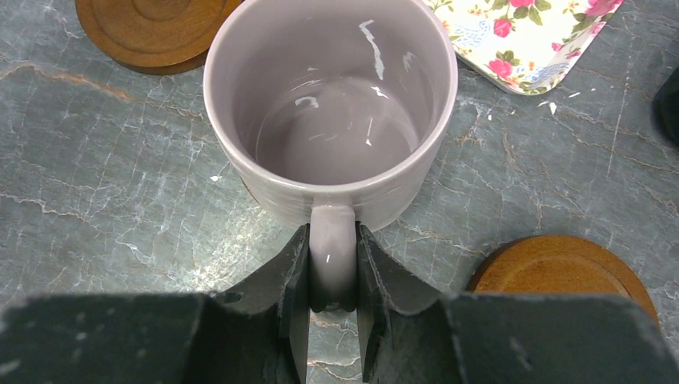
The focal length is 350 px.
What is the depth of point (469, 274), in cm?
20.8
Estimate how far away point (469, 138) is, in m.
0.221
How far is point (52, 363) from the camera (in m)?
0.030
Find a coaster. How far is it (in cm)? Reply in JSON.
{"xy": [552, 263], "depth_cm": 20.0}
